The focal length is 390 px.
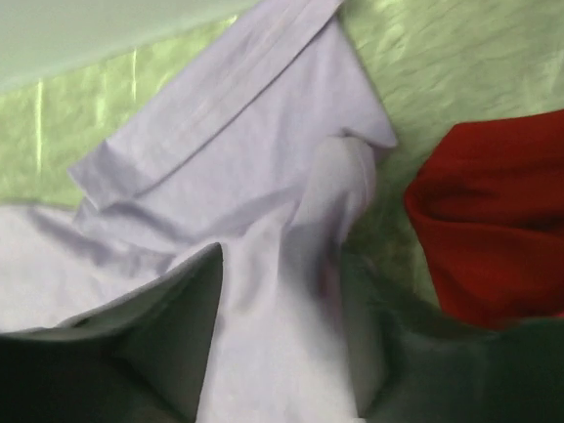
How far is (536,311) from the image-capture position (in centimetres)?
15.5

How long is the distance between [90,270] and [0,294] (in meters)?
0.10

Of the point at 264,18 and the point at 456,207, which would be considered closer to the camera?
the point at 456,207

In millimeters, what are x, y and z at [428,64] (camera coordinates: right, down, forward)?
(70, -70, 179)

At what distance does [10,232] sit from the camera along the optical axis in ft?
0.97

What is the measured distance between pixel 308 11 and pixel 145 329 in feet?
0.57

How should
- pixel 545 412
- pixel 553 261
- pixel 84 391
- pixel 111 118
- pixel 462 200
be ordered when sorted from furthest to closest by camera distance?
pixel 111 118 → pixel 462 200 → pixel 553 261 → pixel 84 391 → pixel 545 412

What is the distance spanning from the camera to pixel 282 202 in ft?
0.71

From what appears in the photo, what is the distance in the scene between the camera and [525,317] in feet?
0.52

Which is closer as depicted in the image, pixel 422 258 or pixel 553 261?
pixel 553 261

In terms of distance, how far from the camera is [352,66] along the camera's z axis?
0.624ft

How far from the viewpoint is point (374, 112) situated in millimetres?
190

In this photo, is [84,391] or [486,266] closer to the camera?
[84,391]

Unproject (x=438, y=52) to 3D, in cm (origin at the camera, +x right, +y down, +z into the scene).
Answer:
(7.4, -7.5, 17.7)

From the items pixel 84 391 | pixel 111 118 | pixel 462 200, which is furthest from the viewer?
pixel 111 118

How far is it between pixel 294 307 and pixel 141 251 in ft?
0.45

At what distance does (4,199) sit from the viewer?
294 millimetres

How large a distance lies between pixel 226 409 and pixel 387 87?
221 mm

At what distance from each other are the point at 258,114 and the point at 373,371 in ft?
0.54

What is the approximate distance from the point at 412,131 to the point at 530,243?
0.07 meters

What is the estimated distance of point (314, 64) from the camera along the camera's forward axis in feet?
0.65

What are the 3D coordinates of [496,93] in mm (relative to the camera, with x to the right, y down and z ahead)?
(98, -54, 171)

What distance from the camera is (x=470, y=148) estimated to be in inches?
6.83
